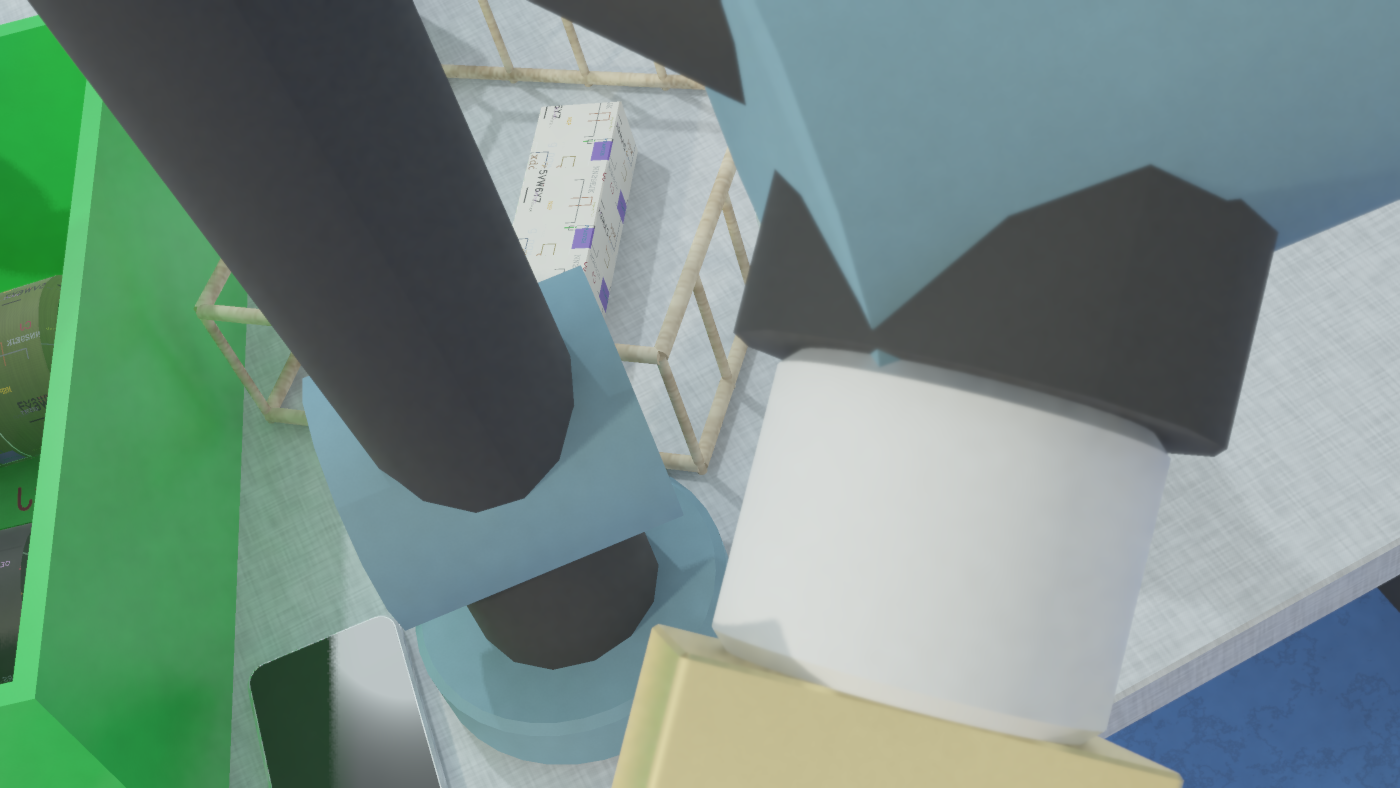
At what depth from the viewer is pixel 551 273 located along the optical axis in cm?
93.5

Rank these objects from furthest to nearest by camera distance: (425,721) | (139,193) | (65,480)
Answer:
(139,193) > (425,721) > (65,480)

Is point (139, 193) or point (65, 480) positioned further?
point (139, 193)

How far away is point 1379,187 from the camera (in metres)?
0.30

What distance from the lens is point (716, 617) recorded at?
306mm

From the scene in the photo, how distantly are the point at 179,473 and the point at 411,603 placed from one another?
0.694 ft

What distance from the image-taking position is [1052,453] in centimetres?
28.0

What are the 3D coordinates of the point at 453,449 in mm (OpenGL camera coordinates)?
(-84, -19, -642)

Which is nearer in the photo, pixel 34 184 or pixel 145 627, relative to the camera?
pixel 145 627

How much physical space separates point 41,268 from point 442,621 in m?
0.38

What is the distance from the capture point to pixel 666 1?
298 mm

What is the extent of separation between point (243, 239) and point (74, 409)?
0.972 feet

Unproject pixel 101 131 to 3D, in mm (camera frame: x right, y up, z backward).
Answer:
(-277, 122, -871)

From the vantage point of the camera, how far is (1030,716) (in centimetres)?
28.1

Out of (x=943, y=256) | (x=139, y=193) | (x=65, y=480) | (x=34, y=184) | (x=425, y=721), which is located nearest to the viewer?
(x=943, y=256)

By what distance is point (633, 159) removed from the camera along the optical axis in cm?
102.1

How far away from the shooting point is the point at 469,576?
27.85 inches

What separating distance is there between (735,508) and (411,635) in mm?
161

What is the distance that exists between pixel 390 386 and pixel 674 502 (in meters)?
0.16

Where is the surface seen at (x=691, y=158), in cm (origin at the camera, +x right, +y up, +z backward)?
(-0.5, 12.8, -101.8)

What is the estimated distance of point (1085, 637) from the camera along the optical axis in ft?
0.94

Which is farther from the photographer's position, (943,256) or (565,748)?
(565,748)

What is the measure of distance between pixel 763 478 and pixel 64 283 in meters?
0.59
